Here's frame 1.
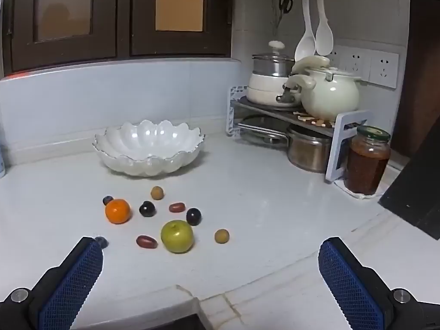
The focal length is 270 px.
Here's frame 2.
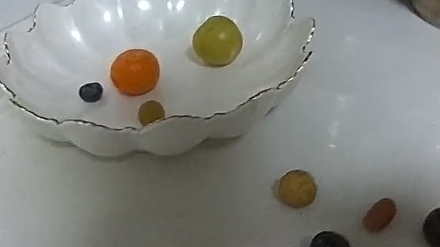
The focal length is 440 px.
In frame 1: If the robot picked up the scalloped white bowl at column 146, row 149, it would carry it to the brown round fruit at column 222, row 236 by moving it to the right in the frame.
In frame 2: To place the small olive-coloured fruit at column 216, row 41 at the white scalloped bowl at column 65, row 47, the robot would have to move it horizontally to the left in the image.
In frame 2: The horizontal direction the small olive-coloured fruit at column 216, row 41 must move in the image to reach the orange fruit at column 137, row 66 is left.
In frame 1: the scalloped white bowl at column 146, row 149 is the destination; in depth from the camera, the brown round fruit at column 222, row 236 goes farther
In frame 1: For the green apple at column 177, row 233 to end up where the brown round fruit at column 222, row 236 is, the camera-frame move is 0.066 m to the right, 0.013 m down and 0.035 m forward.
